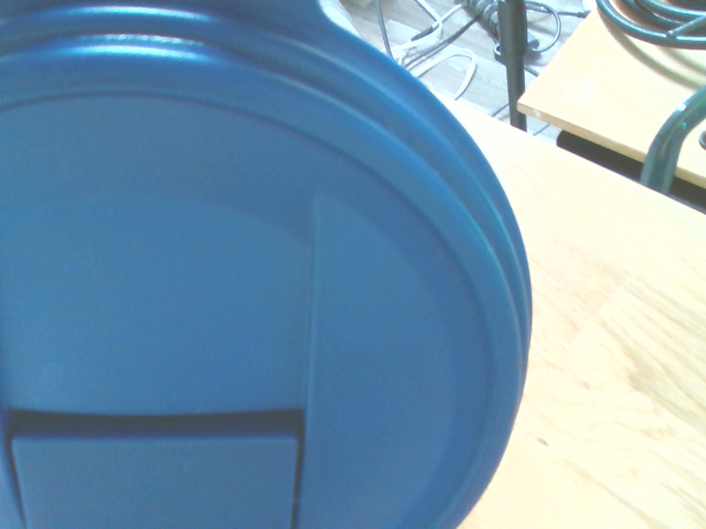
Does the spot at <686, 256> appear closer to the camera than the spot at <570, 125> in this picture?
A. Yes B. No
A
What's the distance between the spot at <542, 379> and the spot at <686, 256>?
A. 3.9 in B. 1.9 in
A
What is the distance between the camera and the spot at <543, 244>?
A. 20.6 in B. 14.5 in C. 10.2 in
B
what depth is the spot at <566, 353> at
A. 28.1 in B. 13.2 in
B
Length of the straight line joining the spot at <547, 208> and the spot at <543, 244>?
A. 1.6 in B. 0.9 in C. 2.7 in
B
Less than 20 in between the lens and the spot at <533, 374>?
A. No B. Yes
B
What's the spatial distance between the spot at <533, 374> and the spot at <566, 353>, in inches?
0.8 in.
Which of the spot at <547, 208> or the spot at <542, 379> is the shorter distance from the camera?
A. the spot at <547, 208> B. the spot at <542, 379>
B
